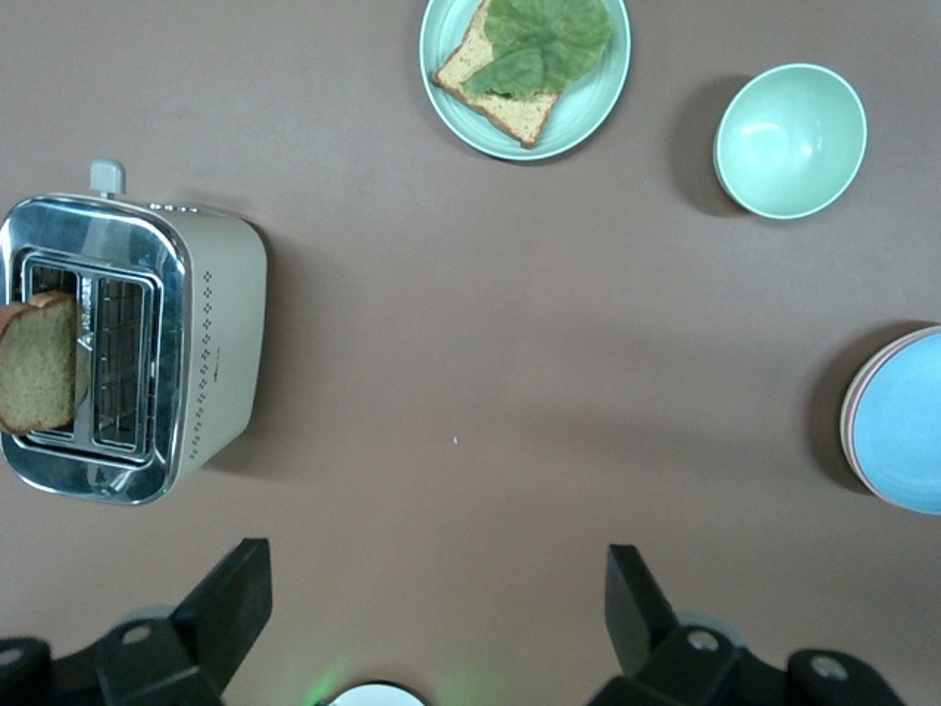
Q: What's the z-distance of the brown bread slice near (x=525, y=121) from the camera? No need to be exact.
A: 0.55 metres
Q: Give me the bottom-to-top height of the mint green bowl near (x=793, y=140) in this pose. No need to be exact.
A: 0.04 metres
